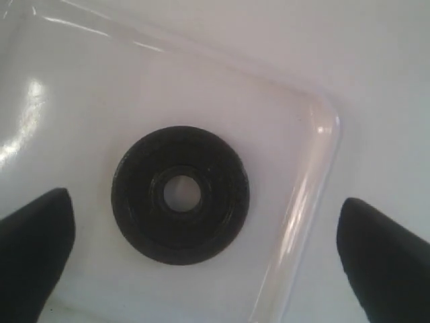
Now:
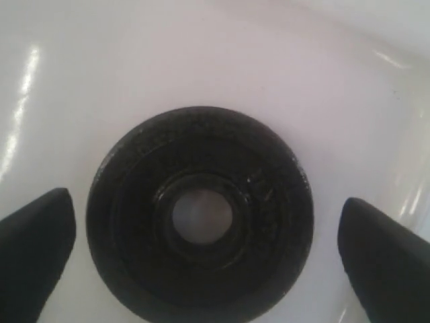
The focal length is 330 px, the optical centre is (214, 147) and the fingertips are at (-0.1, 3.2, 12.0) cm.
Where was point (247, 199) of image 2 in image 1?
[208, 181]
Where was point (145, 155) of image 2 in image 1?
[147, 155]
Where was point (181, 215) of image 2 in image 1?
[169, 192]
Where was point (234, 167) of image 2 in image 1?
[202, 163]
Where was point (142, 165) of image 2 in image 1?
[148, 162]
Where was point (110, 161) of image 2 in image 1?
[126, 159]
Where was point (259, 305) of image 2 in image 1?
[216, 245]
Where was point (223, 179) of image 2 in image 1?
[193, 168]
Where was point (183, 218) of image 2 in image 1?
[170, 193]
